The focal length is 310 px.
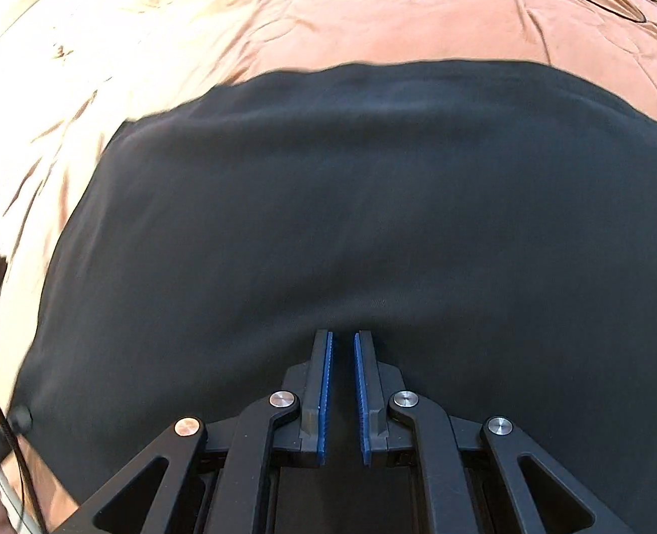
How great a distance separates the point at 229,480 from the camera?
0.164 feet

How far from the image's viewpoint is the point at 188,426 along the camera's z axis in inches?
2.64

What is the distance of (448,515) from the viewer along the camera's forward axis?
0.04 meters

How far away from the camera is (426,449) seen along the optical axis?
2.33 inches

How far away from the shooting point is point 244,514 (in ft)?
0.14

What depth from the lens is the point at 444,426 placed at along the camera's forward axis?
66 mm

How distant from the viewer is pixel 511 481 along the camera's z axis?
0.151ft

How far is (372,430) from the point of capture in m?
0.07

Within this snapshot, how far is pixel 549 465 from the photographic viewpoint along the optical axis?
0.05 meters
